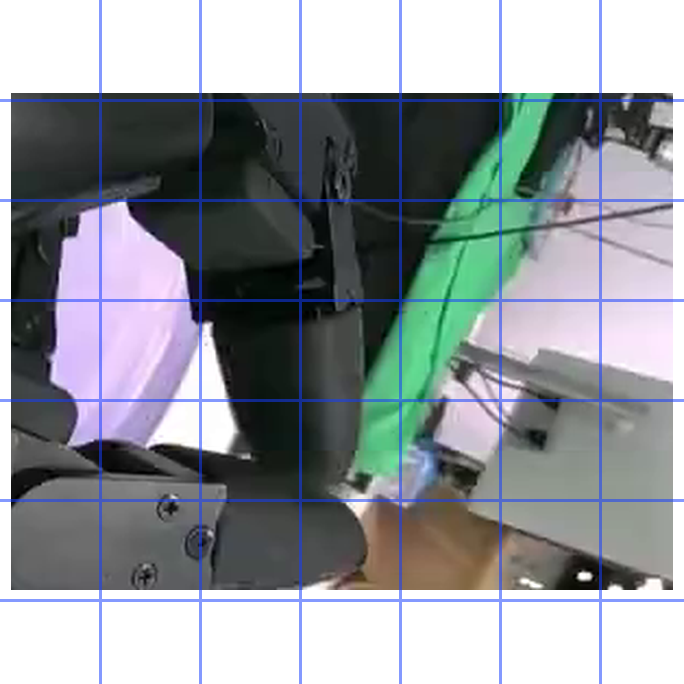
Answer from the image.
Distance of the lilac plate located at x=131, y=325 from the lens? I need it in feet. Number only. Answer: 1.4
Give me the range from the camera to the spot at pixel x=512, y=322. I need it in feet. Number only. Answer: 7.6
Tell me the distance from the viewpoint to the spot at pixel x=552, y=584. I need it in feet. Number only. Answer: 19.0
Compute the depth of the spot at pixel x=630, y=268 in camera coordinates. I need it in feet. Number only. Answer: 7.1
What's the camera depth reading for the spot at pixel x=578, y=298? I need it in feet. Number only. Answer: 7.3
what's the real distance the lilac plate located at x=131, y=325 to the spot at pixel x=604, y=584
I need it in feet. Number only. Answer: 18.7
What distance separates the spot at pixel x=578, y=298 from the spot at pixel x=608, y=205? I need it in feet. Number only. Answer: 0.8
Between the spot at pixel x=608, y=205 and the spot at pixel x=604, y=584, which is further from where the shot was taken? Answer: spot at pixel x=604, y=584
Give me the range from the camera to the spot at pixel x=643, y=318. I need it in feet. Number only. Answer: 7.2
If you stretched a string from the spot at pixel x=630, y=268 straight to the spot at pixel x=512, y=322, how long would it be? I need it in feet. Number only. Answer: 1.0
